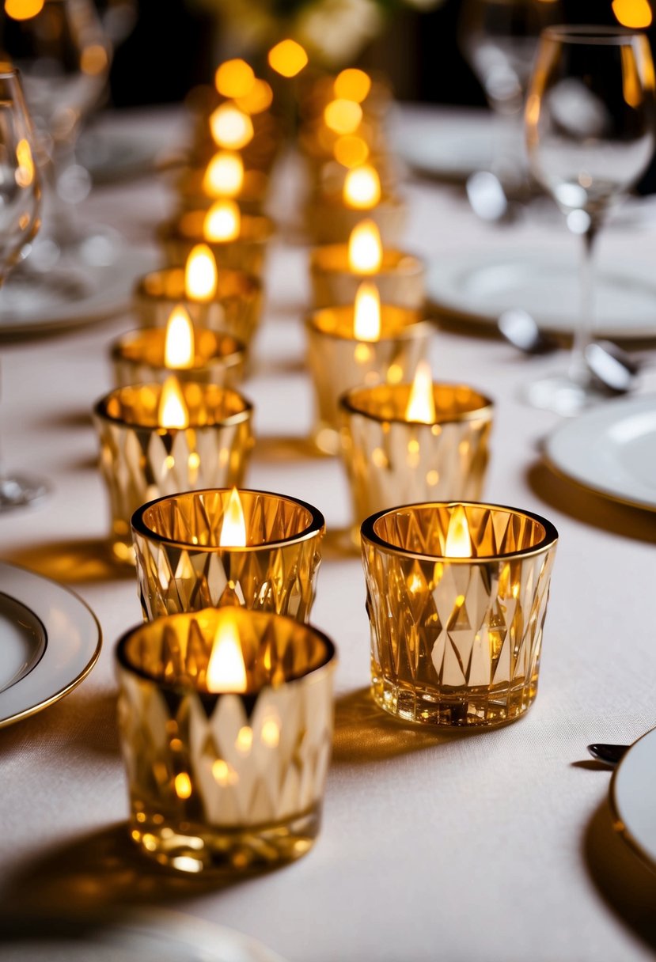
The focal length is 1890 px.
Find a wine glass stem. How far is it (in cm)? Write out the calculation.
Pixel: (585, 310)
Edges: (579, 383), (590, 221)
Size in the image = √((590 − 579)² + (383 − 221)²) = 162 px
Real size ≈ 8.9 cm
Distance = focal length × real size / size in the image = 1890 × 8.9 / 162 = 103.8 cm
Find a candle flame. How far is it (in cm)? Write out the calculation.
Pixel: (226, 659)
Edges: (225, 691), (227, 611)
Size in the image = √((227 − 225)² + (691 − 611)²) = 80 px
Real size ≈ 2.8 cm
Distance = focal length × real size / size in the image = 1890 × 2.8 / 80 = 66.2 cm
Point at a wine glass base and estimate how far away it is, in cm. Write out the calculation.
Pixel: (563, 395)
Edges: (522, 391), (607, 399)
Size in the image = √((607 − 522)² + (399 − 391)²) = 85 px
Real size ≈ 4.6 cm
Distance = focal length × real size / size in the image = 1890 × 4.6 / 85 = 102.3 cm
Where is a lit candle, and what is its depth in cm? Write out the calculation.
Pixel: (225, 736)
Edges: (225, 607), (225, 871)
Size in the image = 871 − 607 = 264 px
Real size ≈ 9.0 cm
Distance = focal length × real size / size in the image = 1890 × 9.0 / 264 = 64.4 cm
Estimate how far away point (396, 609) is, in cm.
70.5
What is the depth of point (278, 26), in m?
1.462
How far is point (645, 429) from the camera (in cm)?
92.5
